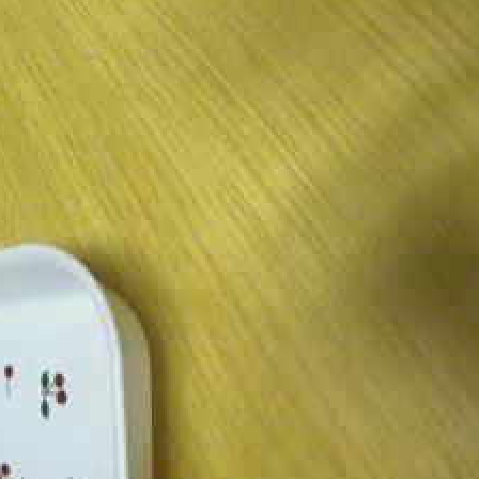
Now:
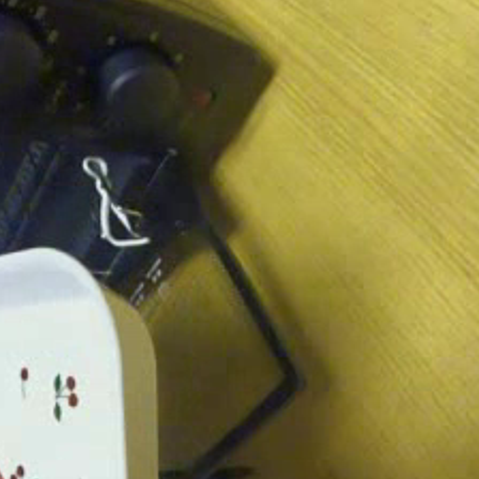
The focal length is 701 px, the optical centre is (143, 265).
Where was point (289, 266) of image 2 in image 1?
out of view
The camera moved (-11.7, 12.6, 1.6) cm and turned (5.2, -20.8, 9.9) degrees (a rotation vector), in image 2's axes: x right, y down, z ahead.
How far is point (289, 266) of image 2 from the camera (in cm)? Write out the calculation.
Match in image 1: out of view, so can't triangulate
Depth by eye ~ 32.4 cm
